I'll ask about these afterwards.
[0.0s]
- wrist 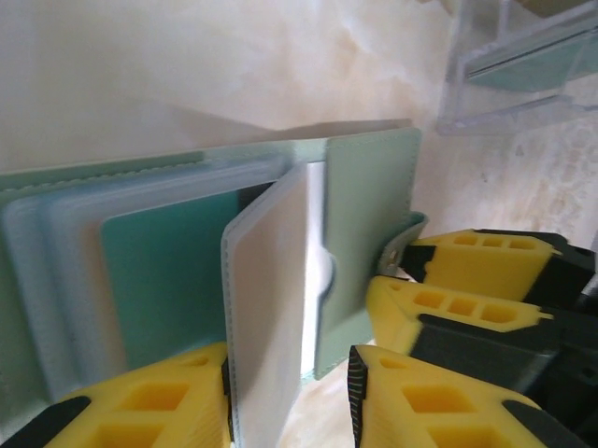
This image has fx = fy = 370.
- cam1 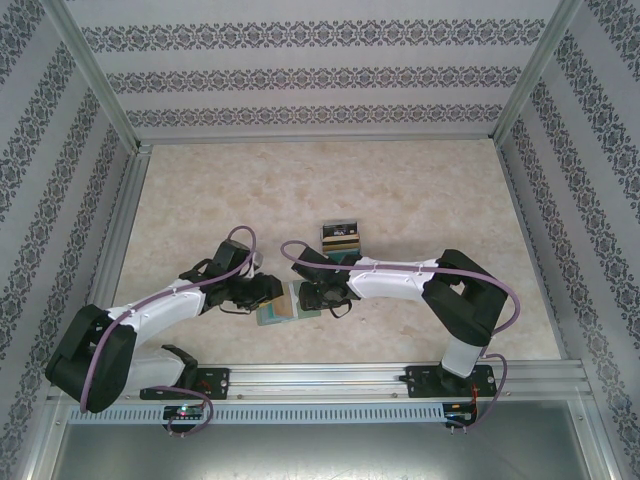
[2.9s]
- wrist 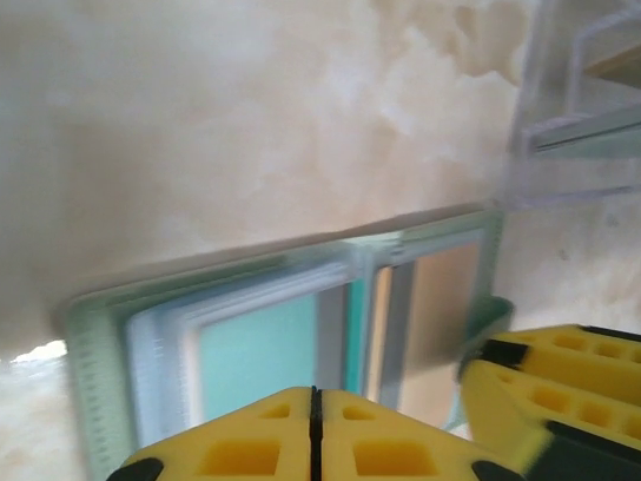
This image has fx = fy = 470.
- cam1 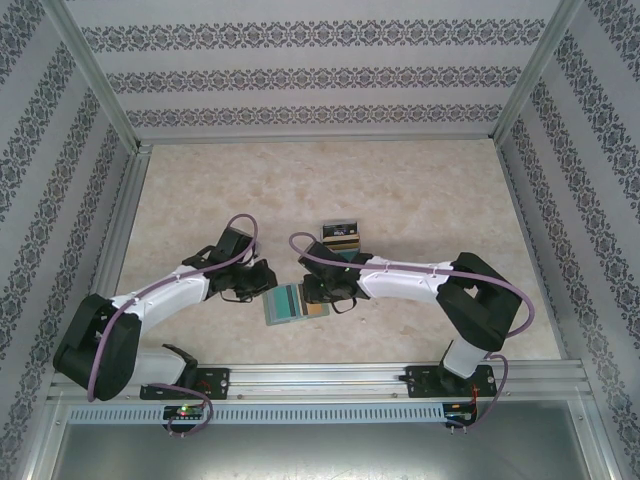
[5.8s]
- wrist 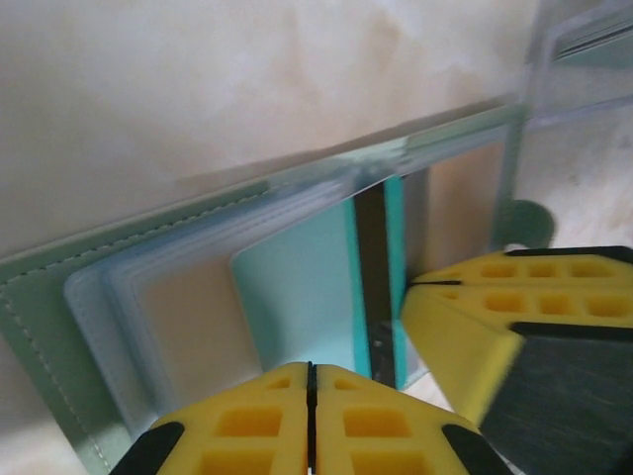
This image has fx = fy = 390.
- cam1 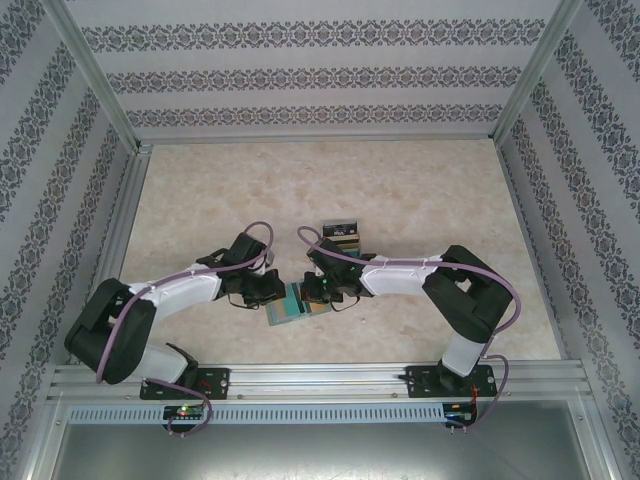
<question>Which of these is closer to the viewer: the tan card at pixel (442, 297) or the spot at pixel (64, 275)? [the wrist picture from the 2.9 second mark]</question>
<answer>spot at pixel (64, 275)</answer>
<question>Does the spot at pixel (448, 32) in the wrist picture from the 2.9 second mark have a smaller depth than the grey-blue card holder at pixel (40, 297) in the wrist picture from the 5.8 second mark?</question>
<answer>No</answer>
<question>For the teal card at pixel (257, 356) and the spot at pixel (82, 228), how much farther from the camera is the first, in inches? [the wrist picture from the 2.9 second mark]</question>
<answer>1.4</answer>
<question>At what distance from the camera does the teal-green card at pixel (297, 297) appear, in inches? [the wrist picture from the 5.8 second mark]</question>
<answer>4.2</answer>
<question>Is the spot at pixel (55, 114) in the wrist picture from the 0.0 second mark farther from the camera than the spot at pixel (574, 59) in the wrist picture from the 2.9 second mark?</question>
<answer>No</answer>
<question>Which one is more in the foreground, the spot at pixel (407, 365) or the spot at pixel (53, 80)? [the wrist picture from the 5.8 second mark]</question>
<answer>spot at pixel (53, 80)</answer>
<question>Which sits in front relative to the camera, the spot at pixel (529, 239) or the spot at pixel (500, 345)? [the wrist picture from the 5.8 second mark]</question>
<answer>spot at pixel (500, 345)</answer>
